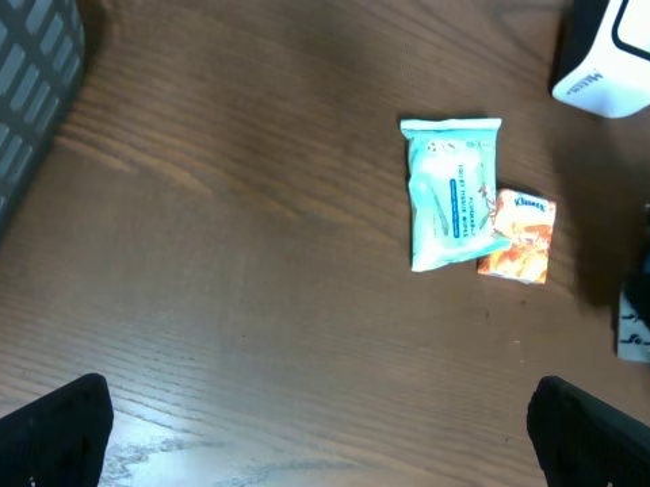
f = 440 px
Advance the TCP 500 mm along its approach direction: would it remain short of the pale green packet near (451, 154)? no
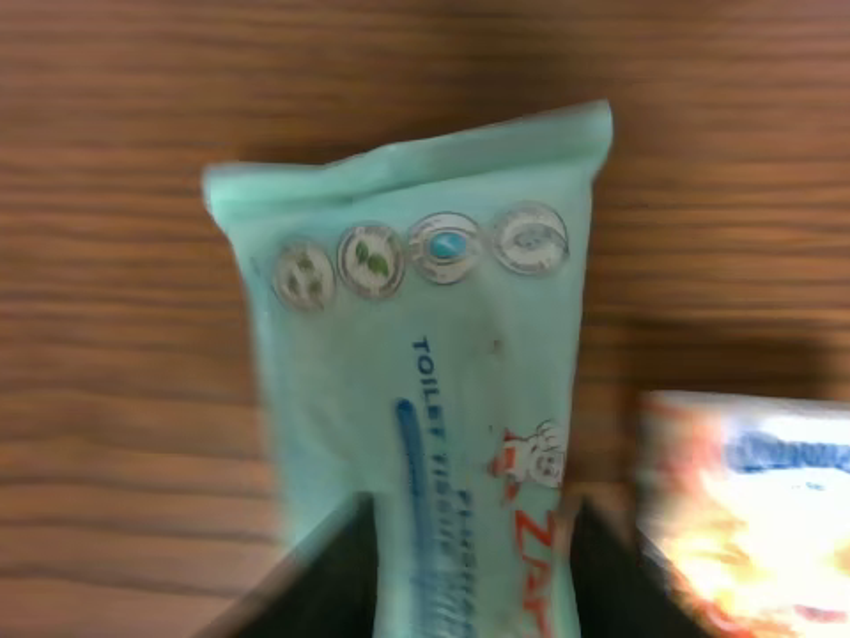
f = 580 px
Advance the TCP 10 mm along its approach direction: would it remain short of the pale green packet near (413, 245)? yes
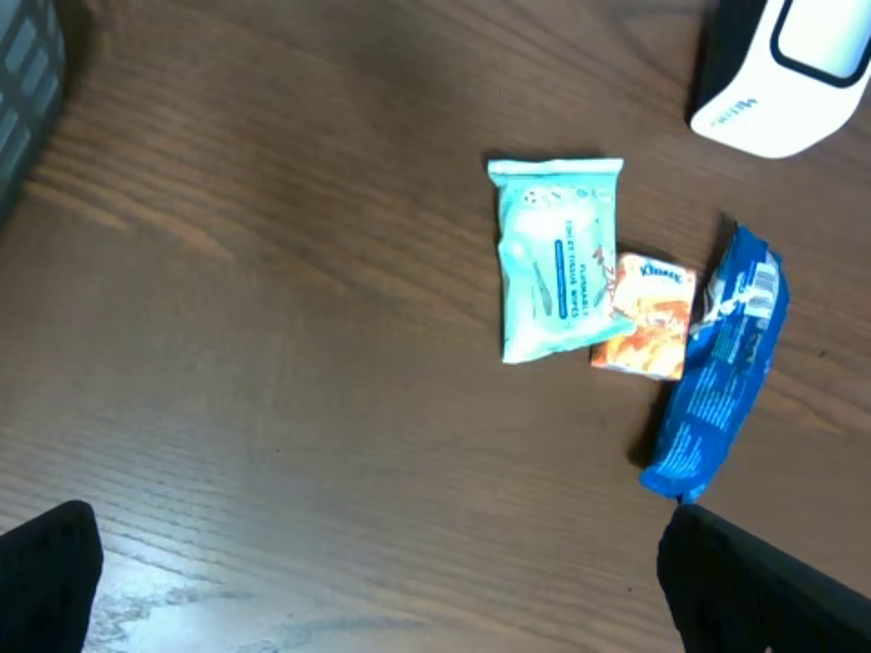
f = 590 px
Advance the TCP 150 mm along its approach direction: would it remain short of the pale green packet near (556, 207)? yes
